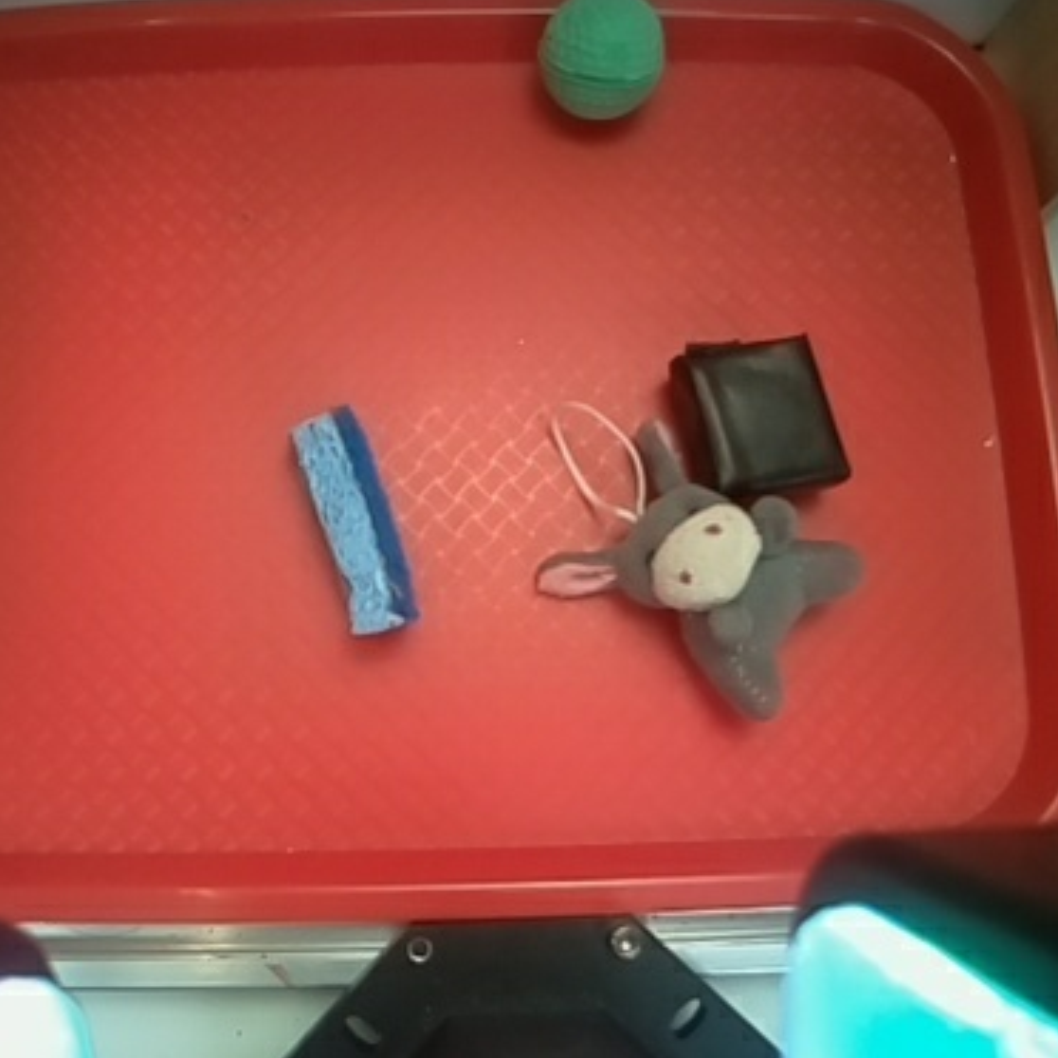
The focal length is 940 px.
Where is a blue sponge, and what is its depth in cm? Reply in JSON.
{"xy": [351, 521], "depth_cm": 27.2}
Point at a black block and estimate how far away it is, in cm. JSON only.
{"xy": [766, 416], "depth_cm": 27.4}
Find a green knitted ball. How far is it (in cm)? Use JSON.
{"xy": [601, 52], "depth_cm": 28.8}
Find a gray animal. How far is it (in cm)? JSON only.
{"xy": [723, 561], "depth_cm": 25.8}
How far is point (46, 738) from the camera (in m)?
0.289
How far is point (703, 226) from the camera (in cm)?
30.8
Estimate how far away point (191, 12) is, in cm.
30.2
